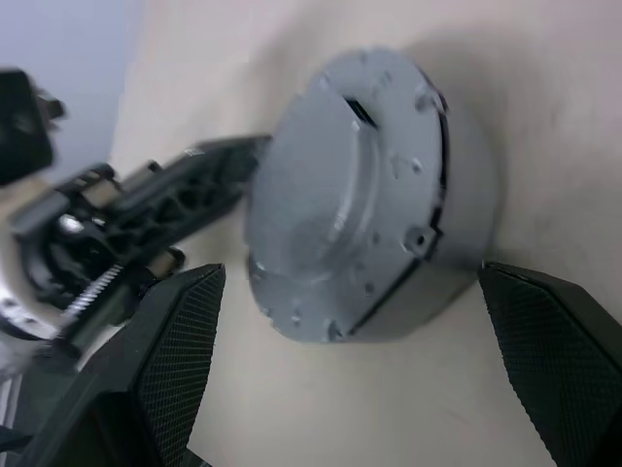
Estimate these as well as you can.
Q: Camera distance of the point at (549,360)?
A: 71 millimetres.
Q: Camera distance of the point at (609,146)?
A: 88 millimetres.
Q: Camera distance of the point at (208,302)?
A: 87 millimetres.
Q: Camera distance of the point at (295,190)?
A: 119 millimetres.
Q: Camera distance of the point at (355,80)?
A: 108 millimetres.
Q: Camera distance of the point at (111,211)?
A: 146 millimetres.
